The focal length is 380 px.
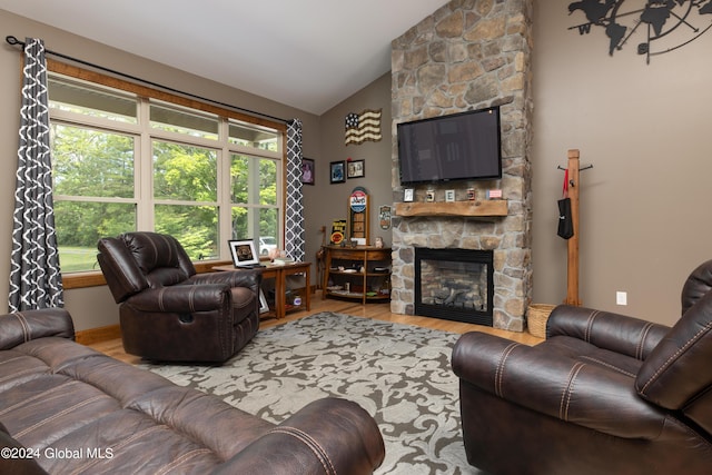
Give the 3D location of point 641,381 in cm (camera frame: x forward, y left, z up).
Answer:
(104, -78, -39)

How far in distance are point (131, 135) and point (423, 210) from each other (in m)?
3.09

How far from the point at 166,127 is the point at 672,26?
4900mm

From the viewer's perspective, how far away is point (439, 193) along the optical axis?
4.23 metres

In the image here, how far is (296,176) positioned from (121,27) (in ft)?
8.14

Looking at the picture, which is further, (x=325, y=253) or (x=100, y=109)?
(x=325, y=253)

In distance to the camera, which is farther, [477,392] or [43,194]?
[43,194]

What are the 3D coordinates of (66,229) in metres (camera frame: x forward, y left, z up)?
(3.38, 2.58, 0.07)

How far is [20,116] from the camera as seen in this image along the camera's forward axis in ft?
9.87

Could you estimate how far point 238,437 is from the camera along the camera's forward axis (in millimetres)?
999

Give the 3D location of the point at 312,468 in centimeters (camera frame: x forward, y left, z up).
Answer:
(70, 8, -43)

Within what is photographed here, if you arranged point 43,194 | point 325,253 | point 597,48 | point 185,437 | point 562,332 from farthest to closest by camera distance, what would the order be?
1. point 325,253
2. point 597,48
3. point 43,194
4. point 562,332
5. point 185,437

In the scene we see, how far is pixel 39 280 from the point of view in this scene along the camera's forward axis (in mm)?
3000

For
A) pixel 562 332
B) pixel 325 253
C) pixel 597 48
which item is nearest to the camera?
pixel 562 332

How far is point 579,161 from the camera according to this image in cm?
367

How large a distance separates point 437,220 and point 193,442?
3577mm

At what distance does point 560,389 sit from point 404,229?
3380 mm

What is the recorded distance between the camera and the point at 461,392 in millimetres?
1476

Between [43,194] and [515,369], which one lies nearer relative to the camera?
[515,369]

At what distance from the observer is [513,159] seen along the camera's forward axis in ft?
12.3

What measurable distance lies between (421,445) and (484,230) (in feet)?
8.64

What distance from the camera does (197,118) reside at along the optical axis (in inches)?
173

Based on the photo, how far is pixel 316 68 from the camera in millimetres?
4656
